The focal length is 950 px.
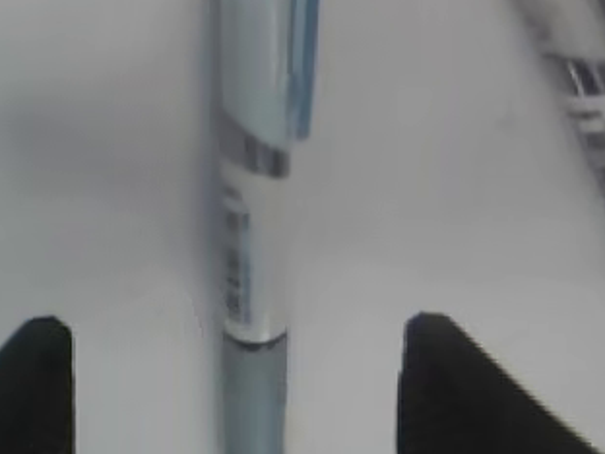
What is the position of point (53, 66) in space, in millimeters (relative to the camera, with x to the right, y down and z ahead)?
(-40, -26, 149)

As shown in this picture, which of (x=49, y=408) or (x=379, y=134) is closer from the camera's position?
(x=49, y=408)

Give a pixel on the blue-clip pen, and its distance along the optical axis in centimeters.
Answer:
[254, 138], 14.9 centimeters

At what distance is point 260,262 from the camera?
16.1 cm

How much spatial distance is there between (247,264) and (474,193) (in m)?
0.042

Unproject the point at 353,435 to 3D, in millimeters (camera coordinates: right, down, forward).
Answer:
(10, 41, 195)

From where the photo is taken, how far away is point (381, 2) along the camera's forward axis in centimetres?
15.1

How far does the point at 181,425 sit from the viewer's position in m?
0.189

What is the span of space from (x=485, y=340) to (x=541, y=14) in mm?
67

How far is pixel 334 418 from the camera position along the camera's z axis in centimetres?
19.3

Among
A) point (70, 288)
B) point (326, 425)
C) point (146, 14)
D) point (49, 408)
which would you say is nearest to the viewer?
point (49, 408)

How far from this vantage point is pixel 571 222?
17.6cm

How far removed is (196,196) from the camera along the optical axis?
0.163m

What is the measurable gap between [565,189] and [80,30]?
8.8 cm

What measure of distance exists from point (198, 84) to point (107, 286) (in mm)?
41

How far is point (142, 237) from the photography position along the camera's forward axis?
16.6 centimetres

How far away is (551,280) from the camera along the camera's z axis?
7.15 inches
